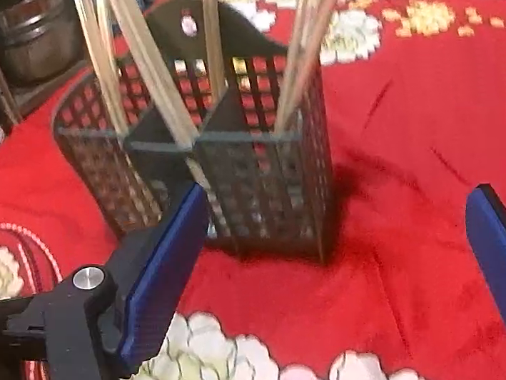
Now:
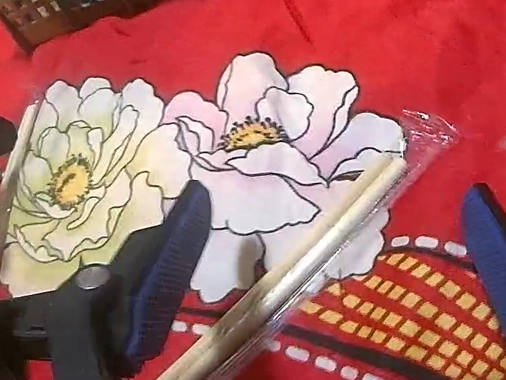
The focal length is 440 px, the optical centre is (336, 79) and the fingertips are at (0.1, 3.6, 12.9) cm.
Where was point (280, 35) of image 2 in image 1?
[386, 339]
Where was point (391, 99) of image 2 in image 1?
out of view
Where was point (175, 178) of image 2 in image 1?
out of view
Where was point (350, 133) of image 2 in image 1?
out of view
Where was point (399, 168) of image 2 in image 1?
out of view
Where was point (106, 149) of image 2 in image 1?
out of view
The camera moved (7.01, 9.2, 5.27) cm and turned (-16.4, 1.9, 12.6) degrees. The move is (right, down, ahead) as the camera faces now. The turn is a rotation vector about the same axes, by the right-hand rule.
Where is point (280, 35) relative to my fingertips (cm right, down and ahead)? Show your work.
In image 1: (386, 339)
Lens distortion: too large to triangulate
Depth ≈ 19.7 cm
Right of the camera = (x - centre x) × depth / focal length = (280 - 336) × 19.7 / 440 = -2.5 cm
Down from the camera = (y - centre y) × depth / focal length = (35 - 79) × 19.7 / 440 = -2.0 cm
Offset = (right, down, depth) - fingertips = (-2.5, -2.0, 19.7) - (0.1, 3.6, 12.9) = (-2.6, -5.6, 6.8) cm
Is that point where the fingertips would close? no
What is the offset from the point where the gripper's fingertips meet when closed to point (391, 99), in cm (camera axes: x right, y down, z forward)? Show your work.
In image 1: out of view, so can't triangulate
Depth ≈ 16.0 cm
Right of the camera = (x - centre x) × depth / focal length = (391 - 336) × 16.0 / 440 = 2.0 cm
Down from the camera = (y - centre y) × depth / focal length = (99 - 79) × 16.0 / 440 = 0.7 cm
Offset = (right, down, depth) - fingertips = (2.0, 0.7, 16.0) - (0.1, 3.6, 12.9) = (1.9, -2.9, 3.1) cm
Is that point where the fingertips would close? no
